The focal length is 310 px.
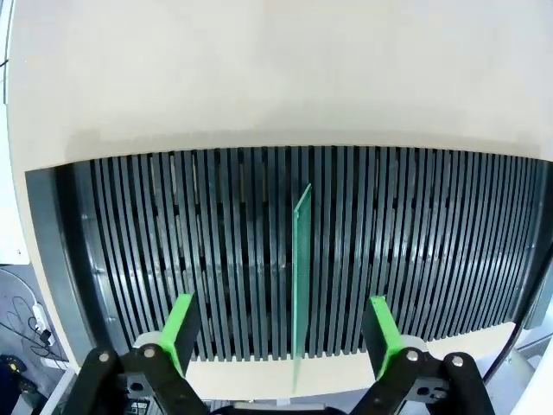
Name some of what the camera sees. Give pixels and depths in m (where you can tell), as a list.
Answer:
- slotted rack (415,251): 0.231 m
- upright BCB (301,277)

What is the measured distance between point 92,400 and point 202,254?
159 millimetres

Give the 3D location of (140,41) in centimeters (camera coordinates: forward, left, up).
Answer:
(19.3, 10.5, 13.2)

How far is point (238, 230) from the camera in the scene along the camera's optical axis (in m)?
0.22

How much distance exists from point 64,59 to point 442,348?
460mm

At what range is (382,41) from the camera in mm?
204

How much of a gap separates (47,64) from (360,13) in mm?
261

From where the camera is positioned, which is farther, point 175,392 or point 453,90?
point 453,90

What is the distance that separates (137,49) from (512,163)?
1.059 feet

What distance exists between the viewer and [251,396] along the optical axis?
28.6cm

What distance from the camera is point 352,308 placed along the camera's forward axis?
24.2 cm

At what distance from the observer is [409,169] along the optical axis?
213 millimetres

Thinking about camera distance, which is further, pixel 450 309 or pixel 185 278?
pixel 450 309

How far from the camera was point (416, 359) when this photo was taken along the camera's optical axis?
0.09 m

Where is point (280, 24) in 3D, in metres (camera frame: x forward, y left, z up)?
(0.198, -0.001, 0.139)

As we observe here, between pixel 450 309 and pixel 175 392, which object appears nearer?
pixel 175 392

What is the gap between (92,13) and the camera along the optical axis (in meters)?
0.18

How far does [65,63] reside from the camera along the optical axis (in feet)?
0.63
